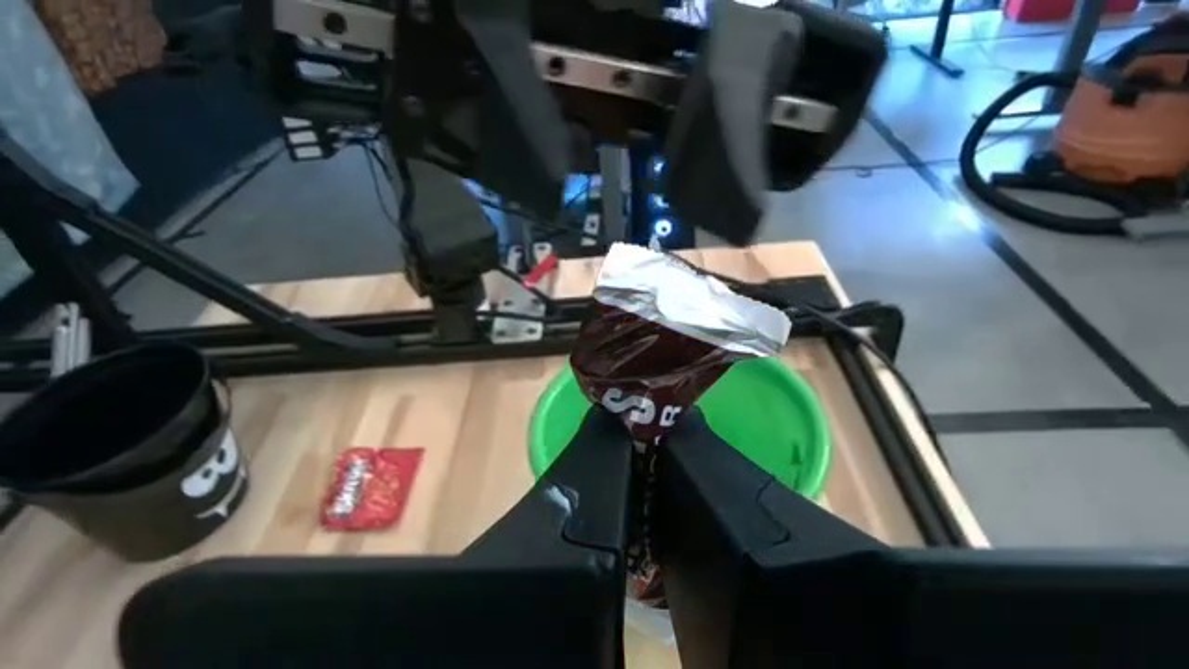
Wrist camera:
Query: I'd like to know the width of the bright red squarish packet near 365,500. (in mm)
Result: 69 millimeters
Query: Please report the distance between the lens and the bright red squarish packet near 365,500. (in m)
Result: 0.485 meters
